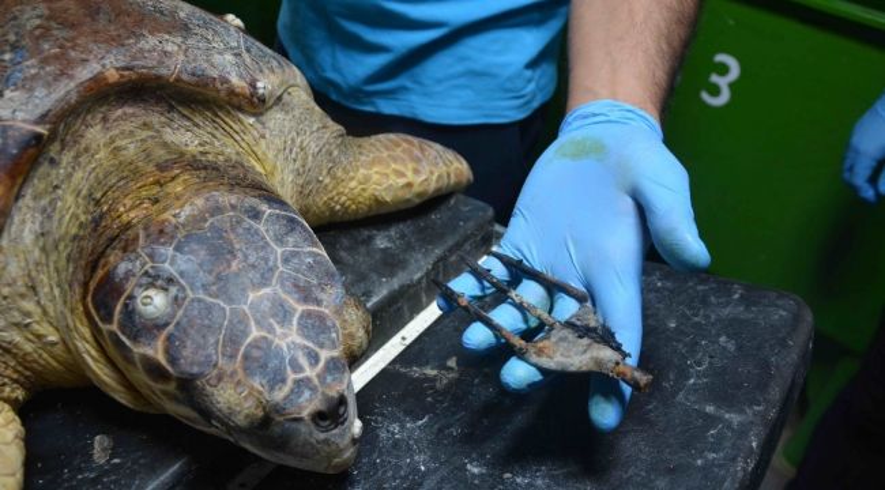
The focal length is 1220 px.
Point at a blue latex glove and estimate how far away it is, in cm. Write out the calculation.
Pixel: (591, 237)
Endpoints: (526, 389), (637, 109)
Size in the image = √((637 - 526)² + (389 - 109)²) = 301 px
Actual size ≈ 17.5 cm
Depth = focal length × actual size / size in the image = 1220 × 17.5 / 301 = 70.9 cm
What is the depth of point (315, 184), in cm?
76.4
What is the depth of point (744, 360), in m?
0.712
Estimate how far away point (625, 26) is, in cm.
80.5
